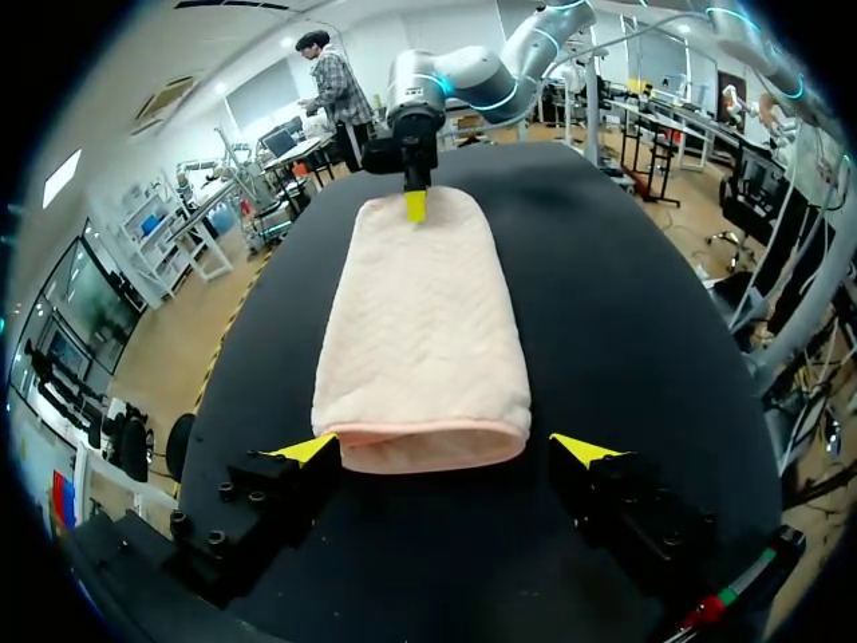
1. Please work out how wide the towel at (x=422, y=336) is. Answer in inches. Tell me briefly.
The real-world width of the towel at (x=422, y=336) is close to 6.6 in.
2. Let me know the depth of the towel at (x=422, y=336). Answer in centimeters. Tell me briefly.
Seen from the camera, the towel at (x=422, y=336) lies at a depth of 22.9 cm.
